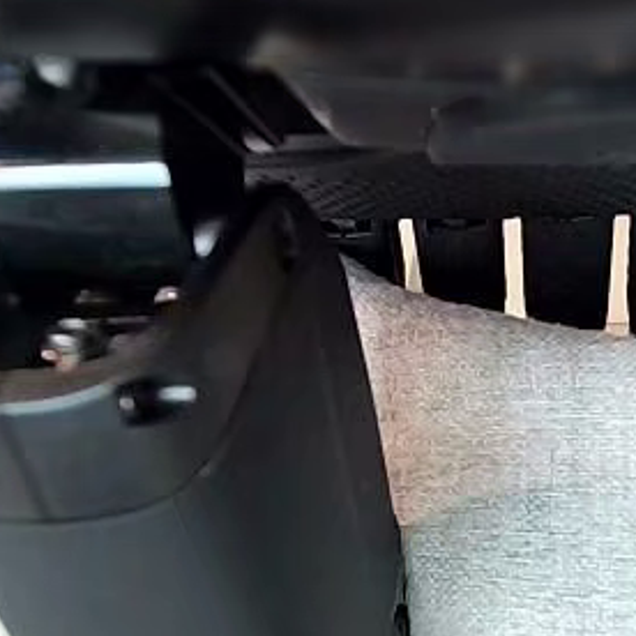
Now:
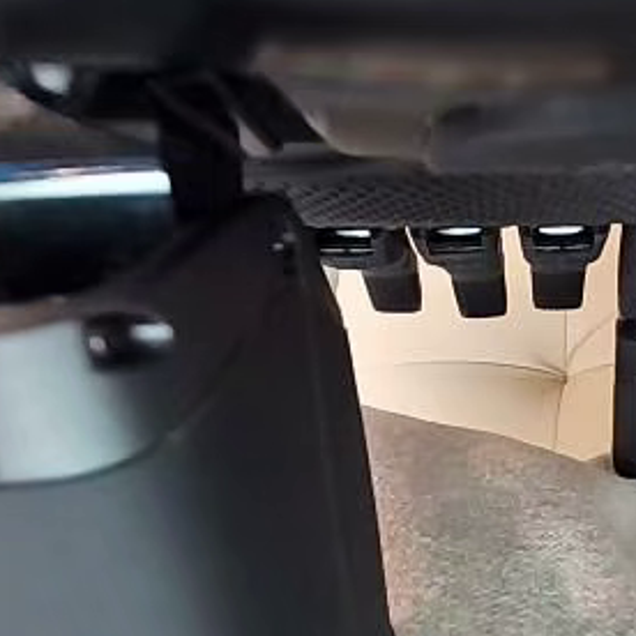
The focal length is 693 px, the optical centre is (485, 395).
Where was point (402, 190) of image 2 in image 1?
on the gripper
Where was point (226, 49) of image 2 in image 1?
on the gripper
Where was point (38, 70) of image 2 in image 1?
on the gripper
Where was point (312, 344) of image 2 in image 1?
on the gripper
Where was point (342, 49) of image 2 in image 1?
on the gripper
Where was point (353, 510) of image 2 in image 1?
on the gripper
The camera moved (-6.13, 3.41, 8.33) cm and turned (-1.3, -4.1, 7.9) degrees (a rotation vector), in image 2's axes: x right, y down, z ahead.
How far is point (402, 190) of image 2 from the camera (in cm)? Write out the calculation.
Match in image 1: it moves with the camera, so can't triangulate
Depth by eye ≈ 7.4 cm
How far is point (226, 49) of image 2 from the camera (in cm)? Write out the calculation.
Match in image 1: it moves with the camera, so can't triangulate
Depth by eye ≈ 4.3 cm
